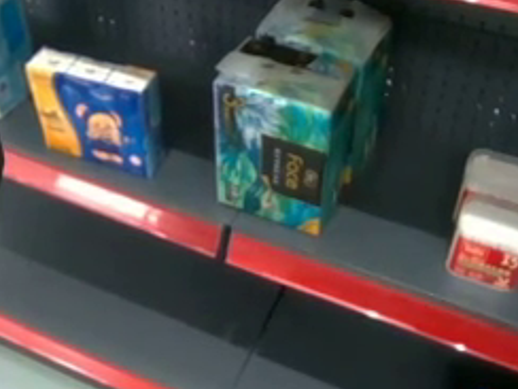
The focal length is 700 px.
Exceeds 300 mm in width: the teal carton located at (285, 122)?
no

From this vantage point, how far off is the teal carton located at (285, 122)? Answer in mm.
About 702 mm from the camera.

